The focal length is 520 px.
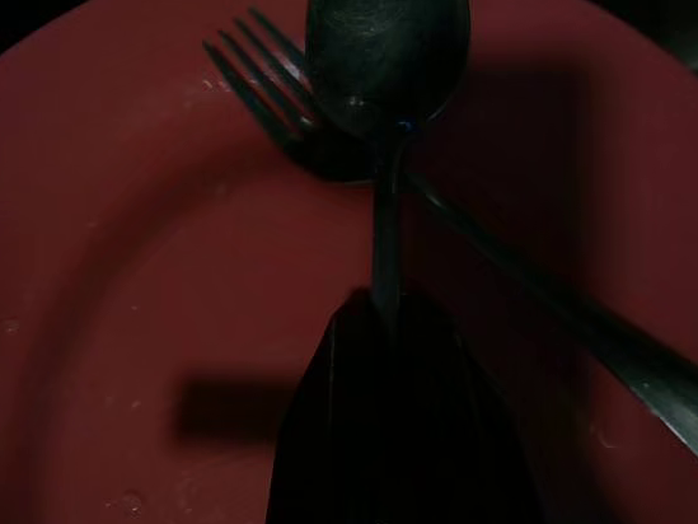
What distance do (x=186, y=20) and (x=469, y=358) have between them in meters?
0.100

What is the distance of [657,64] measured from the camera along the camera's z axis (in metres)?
0.109

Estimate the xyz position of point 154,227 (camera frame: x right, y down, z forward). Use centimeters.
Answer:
(-4.7, -0.8, 12.3)

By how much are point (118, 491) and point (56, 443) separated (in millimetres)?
18

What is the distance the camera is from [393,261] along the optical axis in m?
0.098

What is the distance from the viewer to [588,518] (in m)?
0.103

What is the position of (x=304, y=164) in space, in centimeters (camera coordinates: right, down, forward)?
(-1.0, -2.3, 11.9)

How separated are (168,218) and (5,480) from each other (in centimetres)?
6.5

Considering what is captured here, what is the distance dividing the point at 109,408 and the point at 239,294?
0.038 m

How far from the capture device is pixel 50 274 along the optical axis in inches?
4.73

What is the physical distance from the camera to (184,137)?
4.79 inches

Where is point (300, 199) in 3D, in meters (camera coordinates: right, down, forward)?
(-0.011, -0.015, 0.119)

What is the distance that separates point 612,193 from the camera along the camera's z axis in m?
0.109

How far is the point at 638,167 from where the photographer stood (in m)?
0.108

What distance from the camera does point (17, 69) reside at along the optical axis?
0.121 metres

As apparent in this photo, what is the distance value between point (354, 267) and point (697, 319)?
0.068 m

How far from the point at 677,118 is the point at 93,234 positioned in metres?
0.133

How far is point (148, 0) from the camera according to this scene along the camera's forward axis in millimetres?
120
